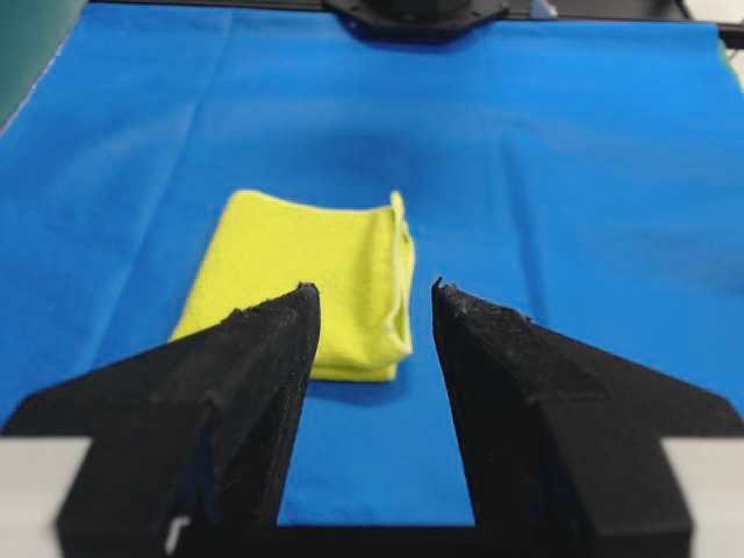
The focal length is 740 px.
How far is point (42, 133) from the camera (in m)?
0.64
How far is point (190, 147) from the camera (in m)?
0.63
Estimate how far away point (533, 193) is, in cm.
58.8
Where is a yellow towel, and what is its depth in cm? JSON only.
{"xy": [272, 244], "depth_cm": 51.7}
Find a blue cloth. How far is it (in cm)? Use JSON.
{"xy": [562, 157], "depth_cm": 62.2}
